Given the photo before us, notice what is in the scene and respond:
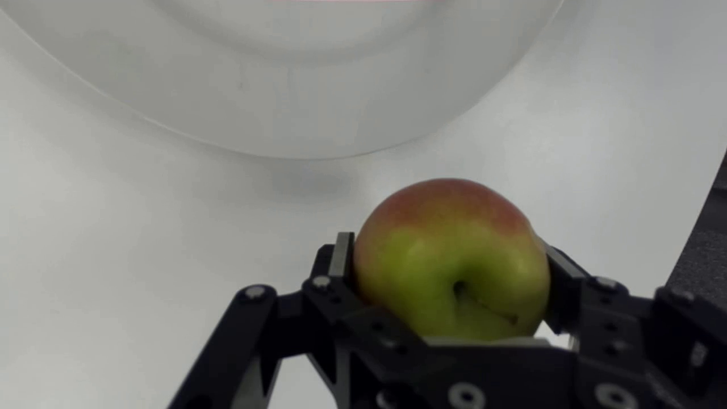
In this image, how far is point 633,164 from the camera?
0.810 feet

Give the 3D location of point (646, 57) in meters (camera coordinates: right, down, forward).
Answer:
(0.156, -0.083, 0.232)

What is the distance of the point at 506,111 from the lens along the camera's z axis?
0.22 meters

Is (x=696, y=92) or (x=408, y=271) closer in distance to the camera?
(x=408, y=271)

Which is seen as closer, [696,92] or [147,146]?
[147,146]

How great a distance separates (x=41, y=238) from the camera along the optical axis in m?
0.19

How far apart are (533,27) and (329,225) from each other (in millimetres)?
145

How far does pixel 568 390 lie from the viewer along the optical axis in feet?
0.28

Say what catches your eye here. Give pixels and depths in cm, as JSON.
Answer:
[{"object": "apple", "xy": [449, 256], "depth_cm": 12.4}]

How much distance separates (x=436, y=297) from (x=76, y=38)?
17.6 centimetres

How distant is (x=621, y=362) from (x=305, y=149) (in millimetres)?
155

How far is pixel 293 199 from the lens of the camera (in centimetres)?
21.2

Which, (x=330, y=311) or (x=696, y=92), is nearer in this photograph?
(x=330, y=311)

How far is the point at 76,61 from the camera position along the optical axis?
6.78 inches

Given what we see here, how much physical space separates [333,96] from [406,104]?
0.04 metres

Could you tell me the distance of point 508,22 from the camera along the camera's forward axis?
20.8cm

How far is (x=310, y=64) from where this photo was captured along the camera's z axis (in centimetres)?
19.5

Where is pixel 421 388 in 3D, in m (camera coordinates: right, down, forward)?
(0.010, 0.034, 0.077)
